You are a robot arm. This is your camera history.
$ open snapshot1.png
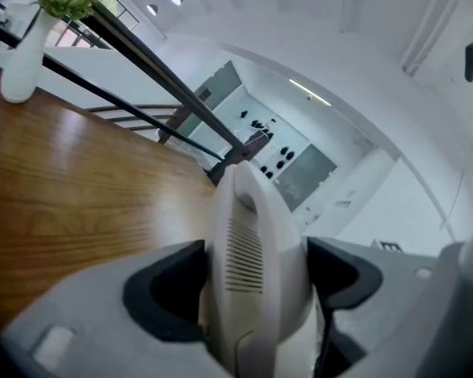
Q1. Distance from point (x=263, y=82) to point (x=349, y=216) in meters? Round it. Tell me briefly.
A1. About 4.8 metres.

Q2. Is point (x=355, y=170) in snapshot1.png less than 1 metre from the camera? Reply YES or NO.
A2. NO

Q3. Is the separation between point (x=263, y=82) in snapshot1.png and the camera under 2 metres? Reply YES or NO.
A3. NO

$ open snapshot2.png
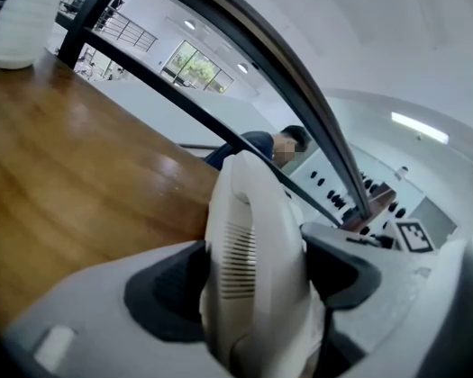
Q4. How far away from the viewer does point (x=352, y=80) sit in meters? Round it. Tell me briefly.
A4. Roughly 1.3 metres.

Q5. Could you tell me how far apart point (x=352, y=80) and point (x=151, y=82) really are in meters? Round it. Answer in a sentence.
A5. The distance is about 2.8 metres.

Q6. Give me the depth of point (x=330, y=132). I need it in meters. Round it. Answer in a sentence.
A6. It's about 0.3 metres away.

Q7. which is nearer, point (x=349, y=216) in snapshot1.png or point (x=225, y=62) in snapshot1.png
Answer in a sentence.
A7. Point (x=349, y=216) in snapshot1.png is in front.

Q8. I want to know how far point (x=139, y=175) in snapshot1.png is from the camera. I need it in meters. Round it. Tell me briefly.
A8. Depth: 0.4 metres.

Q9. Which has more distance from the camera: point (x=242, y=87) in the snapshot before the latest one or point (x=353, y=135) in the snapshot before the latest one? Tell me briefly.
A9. Probably point (x=242, y=87) in the snapshot before the latest one.

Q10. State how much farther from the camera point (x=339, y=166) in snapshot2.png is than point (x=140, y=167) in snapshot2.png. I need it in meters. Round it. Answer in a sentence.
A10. The gap is 0.3 metres.

